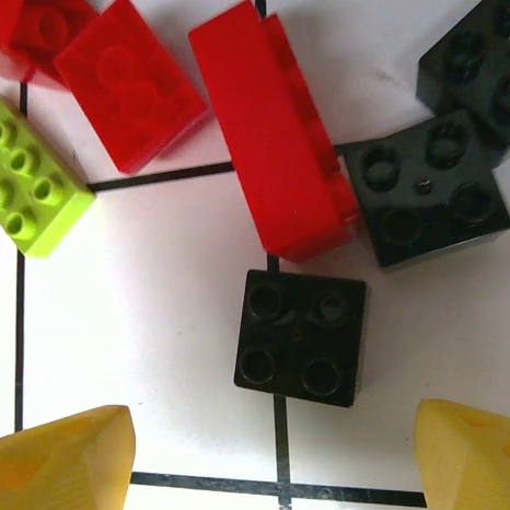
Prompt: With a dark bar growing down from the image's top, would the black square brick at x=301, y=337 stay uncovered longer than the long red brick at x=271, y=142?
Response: Yes.

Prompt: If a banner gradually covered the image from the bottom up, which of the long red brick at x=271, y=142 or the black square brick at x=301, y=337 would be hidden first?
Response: The black square brick.

